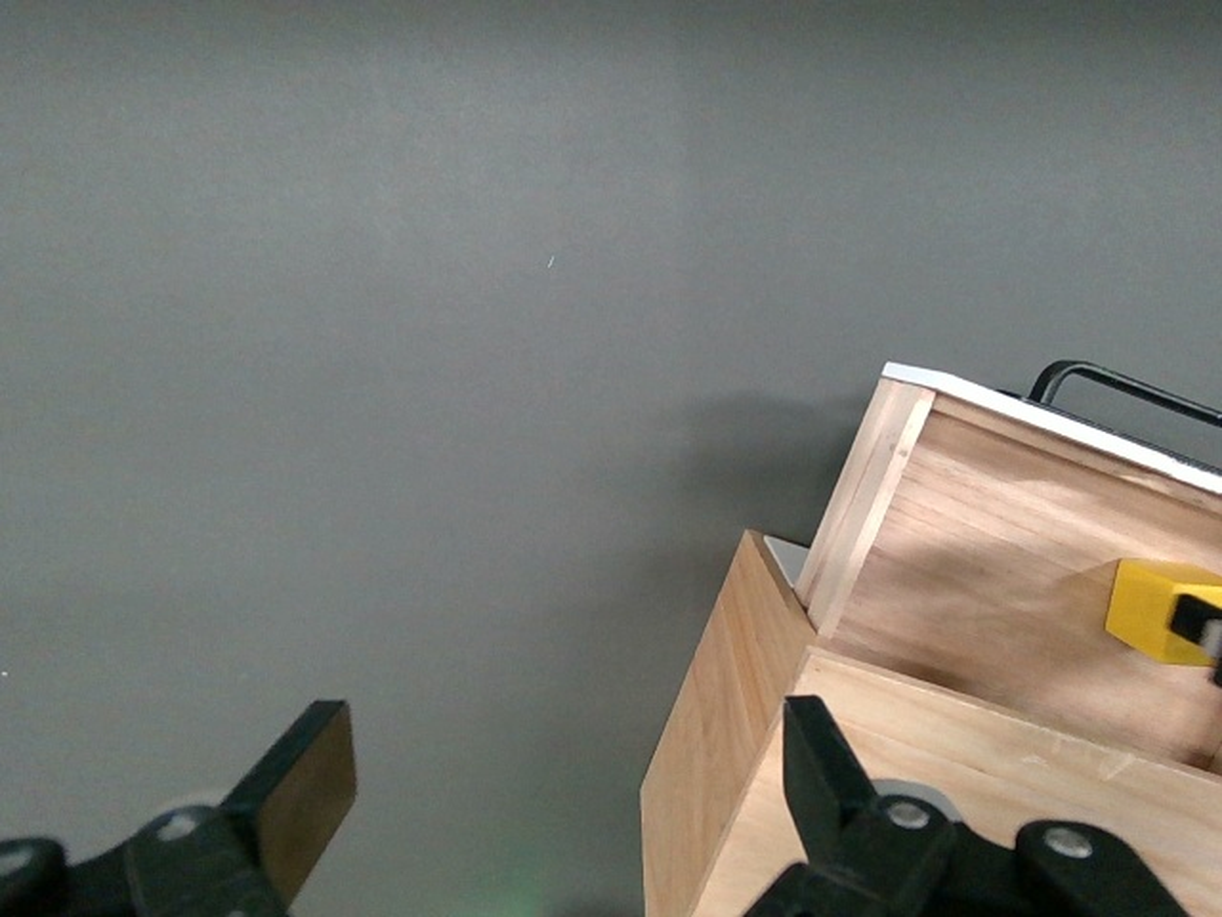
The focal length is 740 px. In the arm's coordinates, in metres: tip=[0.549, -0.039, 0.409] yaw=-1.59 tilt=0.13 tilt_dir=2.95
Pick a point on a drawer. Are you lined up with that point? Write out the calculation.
Drawer: pixel (995, 554)
Where the gripper would land: (614, 433)
Gap right in the image ≈ 0.237 m
Gap up in the image ≈ -0.059 m
Image right, in the arm's axes = (cos(yaw), sin(yaw)) = (cos(-1.59), sin(-1.59)) = (-0.019, -1.000)
Image up, in the arm's axes = (-sin(yaw), cos(yaw)) = (1.000, -0.019)
Move = gap right × image right + gap up × image up = 0.237 × (-0.019, -1.000) + (-0.059) × (1.000, -0.019) = (-0.064, -0.236) m
New position = tip + move = (0.549, -0.039) + (-0.064, -0.236) = (0.485, -0.275) m
Length of the move = √((-0.064)² + (-0.236)²) = 0.245 m
Lined up (within 0.02 m)? 0.245 ≥ 0.02, so no
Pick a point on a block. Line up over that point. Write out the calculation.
Block: pixel (1156, 606)
Where the gripper would land: (614, 433)
Gap right in the image ≈ 0.314 m
Gap up in the image ≈ -0.079 m
Image right, in the arm's axes = (cos(yaw), sin(yaw)) = (cos(-1.59), sin(-1.59)) = (-0.019, -1.000)
Image up, in the arm's axes = (-sin(yaw), cos(yaw)) = (1.000, -0.019)
Move = gap right × image right + gap up × image up = 0.314 × (-0.019, -1.000) + (-0.079) × (1.000, -0.019) = (-0.085, -0.312) m
New position = tip + move = (0.549, -0.039) + (-0.085, -0.312) = (0.464, -0.351) m
Length of the move = √((-0.085)² + (-0.312)²) = 0.323 m
Already lined up (within 0.02 m)? 0.323 ≥ 0.02, so no
